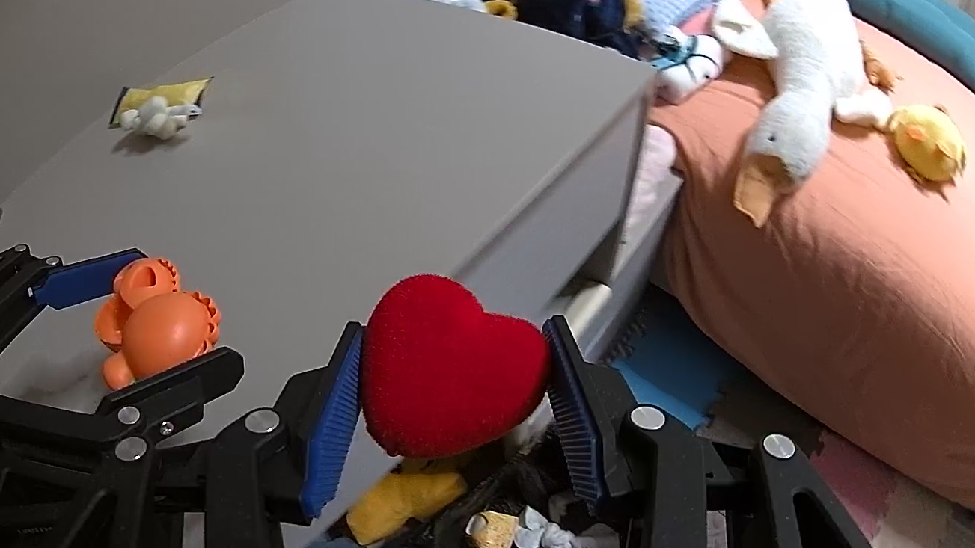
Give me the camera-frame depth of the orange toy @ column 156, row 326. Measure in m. Roughly 0.130 metres from the viewpoint.
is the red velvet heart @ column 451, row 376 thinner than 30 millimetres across no
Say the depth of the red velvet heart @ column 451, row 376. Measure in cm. Looks like 10.1 centimetres.
